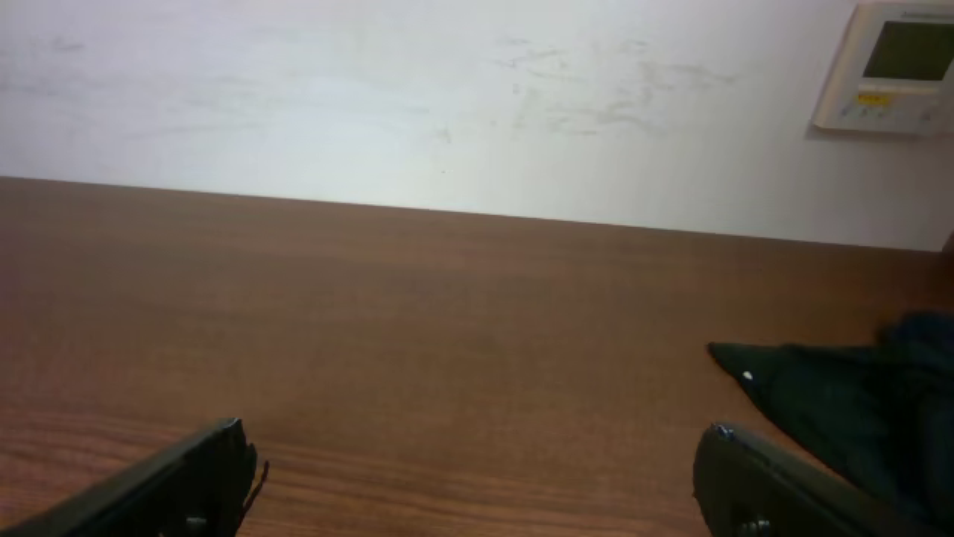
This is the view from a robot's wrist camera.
the dark garment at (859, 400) offset left or right of the jaws = 279 millimeters right.
sensor-to-dark garment distance = 347 millimeters.
